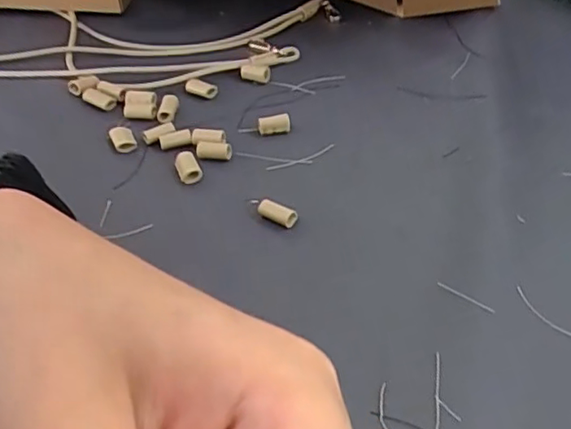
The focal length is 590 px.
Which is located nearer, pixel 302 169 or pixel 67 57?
pixel 302 169

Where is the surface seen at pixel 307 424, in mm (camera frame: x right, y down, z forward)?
(4, 34, 96)

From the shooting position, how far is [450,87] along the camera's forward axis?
1.321 feet

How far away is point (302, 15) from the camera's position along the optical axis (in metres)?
0.515

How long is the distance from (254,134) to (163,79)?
8.8 cm

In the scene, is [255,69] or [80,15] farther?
[80,15]

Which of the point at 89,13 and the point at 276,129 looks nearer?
the point at 276,129

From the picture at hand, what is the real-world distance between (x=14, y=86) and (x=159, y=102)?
128 millimetres

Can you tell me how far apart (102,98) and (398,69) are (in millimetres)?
213

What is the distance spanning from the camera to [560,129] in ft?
1.229

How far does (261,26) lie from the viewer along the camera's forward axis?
1.611 feet

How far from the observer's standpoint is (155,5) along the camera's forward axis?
21.67 inches

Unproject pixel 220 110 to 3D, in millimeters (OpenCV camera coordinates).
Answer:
(-45, -73, 418)

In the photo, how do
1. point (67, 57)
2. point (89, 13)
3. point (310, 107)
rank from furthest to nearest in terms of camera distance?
point (89, 13) → point (67, 57) → point (310, 107)

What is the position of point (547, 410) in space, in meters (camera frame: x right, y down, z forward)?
(0.108, 0.081, 0.245)

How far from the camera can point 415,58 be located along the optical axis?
44.3cm

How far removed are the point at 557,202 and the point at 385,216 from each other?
10.4cm

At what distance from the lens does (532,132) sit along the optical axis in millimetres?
372

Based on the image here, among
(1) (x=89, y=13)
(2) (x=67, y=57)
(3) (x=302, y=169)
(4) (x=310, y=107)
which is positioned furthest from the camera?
(1) (x=89, y=13)

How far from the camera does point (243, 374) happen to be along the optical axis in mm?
101

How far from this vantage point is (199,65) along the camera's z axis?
0.447m

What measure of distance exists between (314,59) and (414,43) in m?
0.079

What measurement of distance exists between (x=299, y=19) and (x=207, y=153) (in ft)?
0.657
